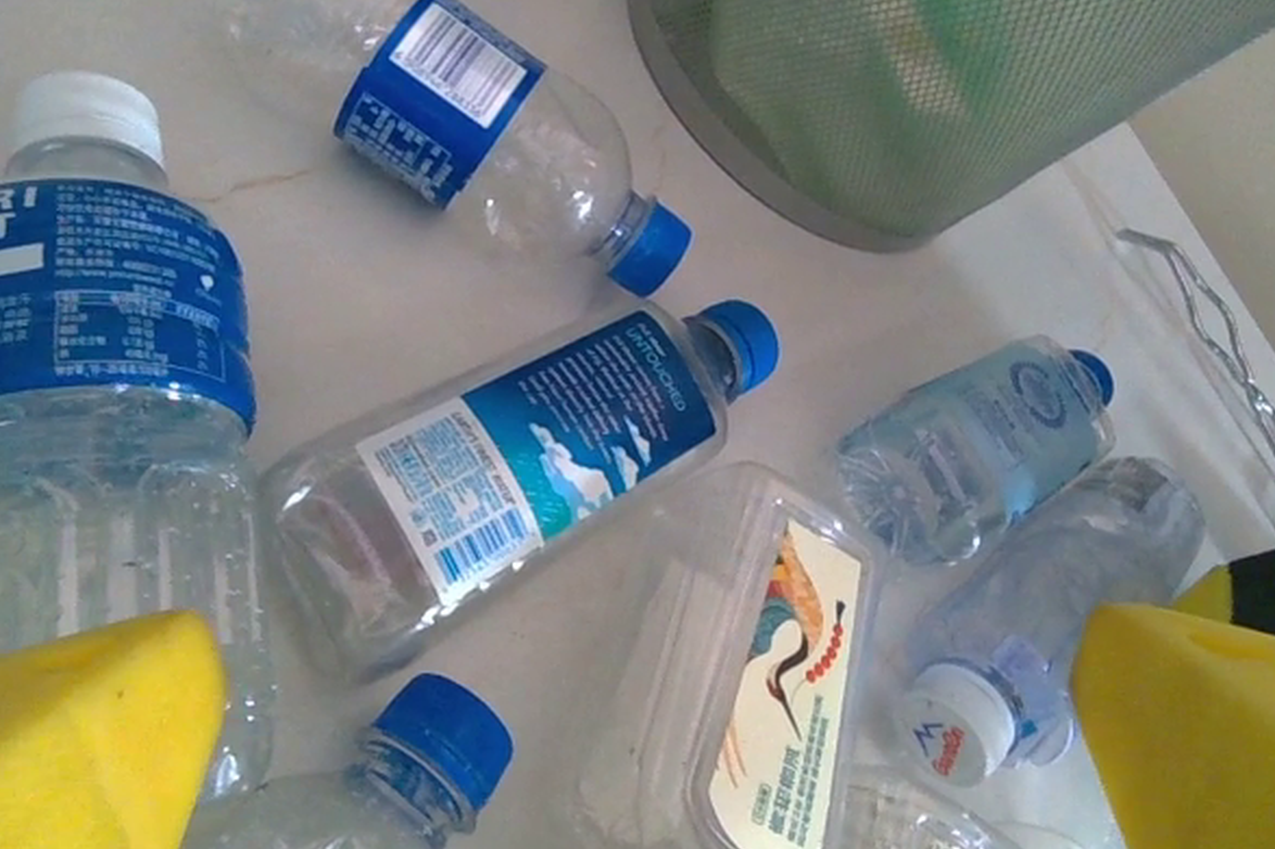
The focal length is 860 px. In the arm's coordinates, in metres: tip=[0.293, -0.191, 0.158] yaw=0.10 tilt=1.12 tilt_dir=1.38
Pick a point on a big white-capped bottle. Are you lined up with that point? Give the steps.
Big white-capped bottle: pixel (87, 337)
Where the gripper would land if it went straight down: (373, 768)
Gap right in the image ≈ -0.072 m
Gap up in the image ≈ 0.064 m
Image right, in the arm's axes = (cos(yaw), sin(yaw)) = (cos(0.10), sin(0.10)) = (0.995, 0.100)
Image up, in the arm's axes = (-sin(yaw), cos(yaw)) = (-0.100, 0.995)
Move = gap right × image right + gap up × image up = -0.072 × (0.995, 0.100) + 0.064 × (-0.100, 0.995) = (-0.078, 0.056) m
Target = tip + move = (0.293, -0.191) + (-0.078, 0.056) = (0.215, -0.135) m
Distance to move = √((-0.078)² + 0.056²) = 0.096 m
Lined up (within 0.02 m)? 0.096 ≥ 0.02, so no
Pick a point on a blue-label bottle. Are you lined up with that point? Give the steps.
Blue-label bottle: pixel (511, 478)
Where the gripper would land if it went straight down: (373, 768)
Gap right in the image ≈ 0.017 m
Gap up in the image ≈ 0.060 m
Image right, in the arm's axes = (cos(yaw), sin(yaw)) = (cos(0.10), sin(0.10)) = (0.995, 0.100)
Image up, in the arm's axes = (-sin(yaw), cos(yaw)) = (-0.100, 0.995)
Move = gap right × image right + gap up × image up = 0.017 × (0.995, 0.100) + 0.060 × (-0.100, 0.995) = (0.011, 0.061) m
Target = tip + move = (0.293, -0.191) + (0.011, 0.061) = (0.304, -0.130) m
Distance to move = √(0.011² + 0.061²) = 0.062 m
Lined up (within 0.02 m)? 0.062 ≥ 0.02, so no
